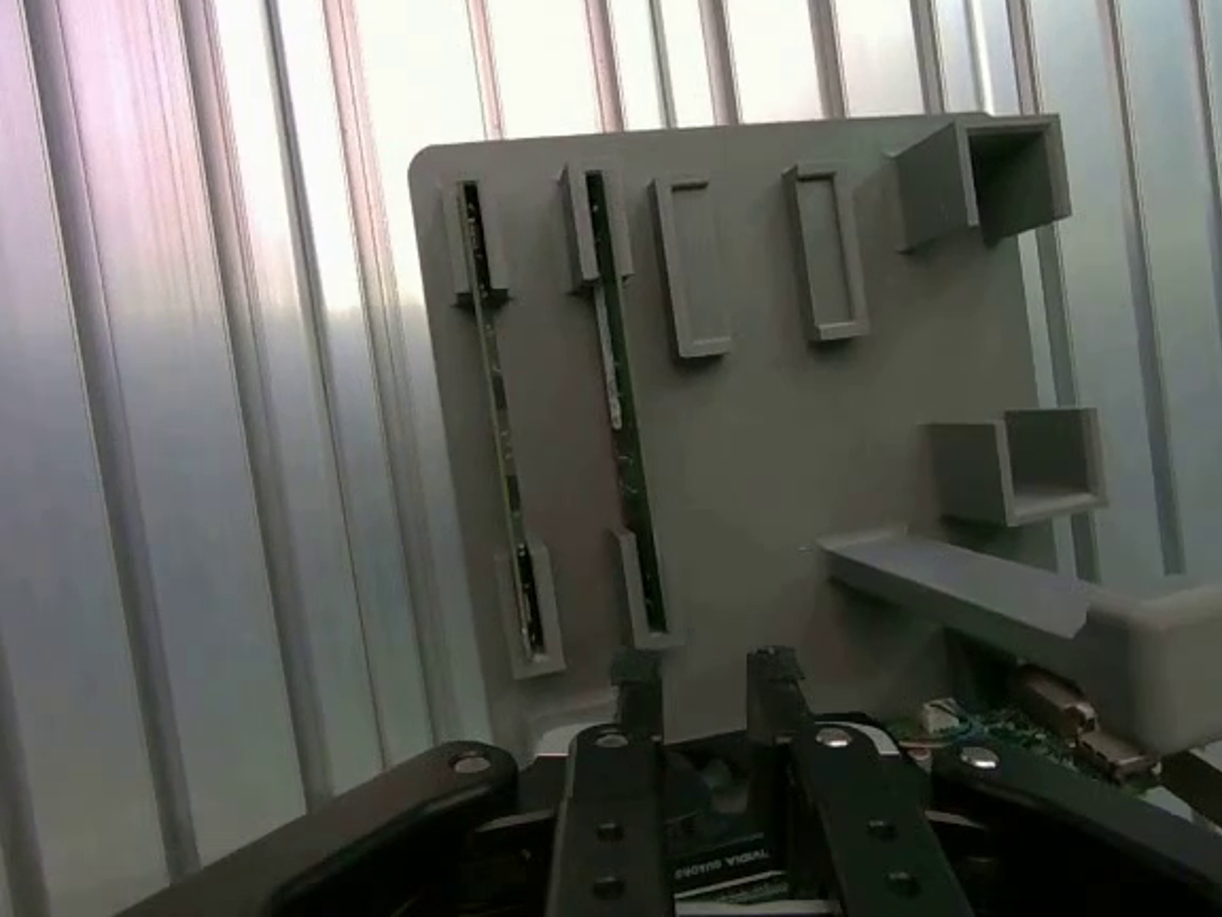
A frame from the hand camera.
How wide does the grey holder at pixel x=1030, y=465 measure (centimeters)? 5.2cm
How far is the grey holder at pixel x=1030, y=465 from where the picture was taken (centimeters)? 28.8cm
